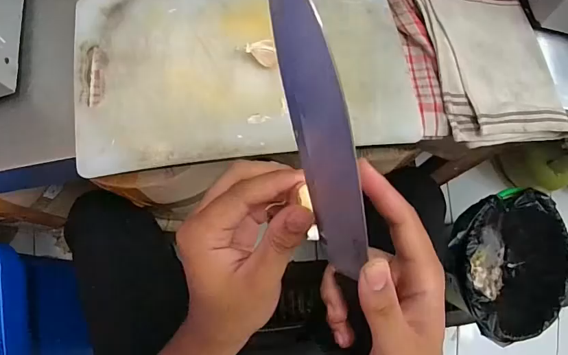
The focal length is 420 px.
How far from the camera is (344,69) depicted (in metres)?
0.418

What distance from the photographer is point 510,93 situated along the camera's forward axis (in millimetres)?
423

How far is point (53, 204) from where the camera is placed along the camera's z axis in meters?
0.663

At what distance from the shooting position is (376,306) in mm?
217

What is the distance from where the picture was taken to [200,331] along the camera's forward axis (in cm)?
26.3

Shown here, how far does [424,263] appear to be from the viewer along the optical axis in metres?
0.242

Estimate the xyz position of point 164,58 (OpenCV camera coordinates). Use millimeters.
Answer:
(-116, -125, 409)

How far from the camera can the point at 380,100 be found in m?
0.414

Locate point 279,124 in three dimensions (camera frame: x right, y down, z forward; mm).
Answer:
(-3, -51, 403)

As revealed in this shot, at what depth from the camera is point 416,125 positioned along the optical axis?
0.413 m

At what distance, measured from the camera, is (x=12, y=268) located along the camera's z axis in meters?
0.568

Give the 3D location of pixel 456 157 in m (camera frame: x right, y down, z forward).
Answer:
(0.259, -0.037, 0.591)
